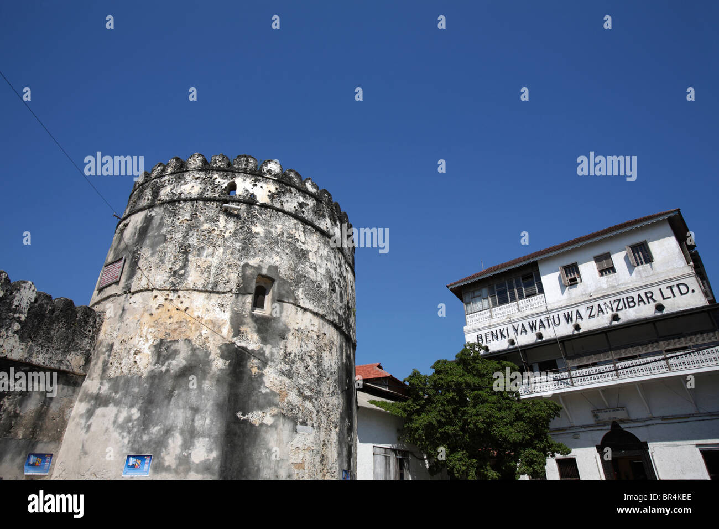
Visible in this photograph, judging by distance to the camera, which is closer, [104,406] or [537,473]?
[104,406]

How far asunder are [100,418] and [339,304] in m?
5.03

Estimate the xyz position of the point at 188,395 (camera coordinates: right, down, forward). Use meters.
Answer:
(-2.83, 2.17, 6.81)

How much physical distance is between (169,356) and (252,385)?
4.94 ft

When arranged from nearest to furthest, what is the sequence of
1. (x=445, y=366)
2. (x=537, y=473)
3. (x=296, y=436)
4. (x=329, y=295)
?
1. (x=296, y=436)
2. (x=329, y=295)
3. (x=537, y=473)
4. (x=445, y=366)

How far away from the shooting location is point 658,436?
15906 millimetres

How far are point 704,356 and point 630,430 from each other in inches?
157

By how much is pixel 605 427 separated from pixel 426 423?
829 cm

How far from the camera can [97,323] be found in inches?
310

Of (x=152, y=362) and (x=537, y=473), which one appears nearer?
(x=152, y=362)

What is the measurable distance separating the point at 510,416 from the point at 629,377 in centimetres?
633

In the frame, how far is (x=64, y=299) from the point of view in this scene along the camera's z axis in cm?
762

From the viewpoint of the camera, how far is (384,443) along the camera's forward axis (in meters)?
15.0

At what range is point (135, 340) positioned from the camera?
729cm

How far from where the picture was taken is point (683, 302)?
16859 mm

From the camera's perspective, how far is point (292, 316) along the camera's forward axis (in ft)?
27.1

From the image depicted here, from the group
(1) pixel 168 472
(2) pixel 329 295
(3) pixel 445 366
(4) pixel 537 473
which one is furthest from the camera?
(3) pixel 445 366

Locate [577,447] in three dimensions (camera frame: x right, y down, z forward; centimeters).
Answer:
(920, 772, 1738)

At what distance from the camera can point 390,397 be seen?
17266 mm

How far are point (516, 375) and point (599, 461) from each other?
449 cm

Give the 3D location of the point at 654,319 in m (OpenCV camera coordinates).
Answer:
(12.28, 2.29, 17.14)

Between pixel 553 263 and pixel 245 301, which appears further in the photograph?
pixel 553 263

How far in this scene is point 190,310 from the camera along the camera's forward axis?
7.48 m
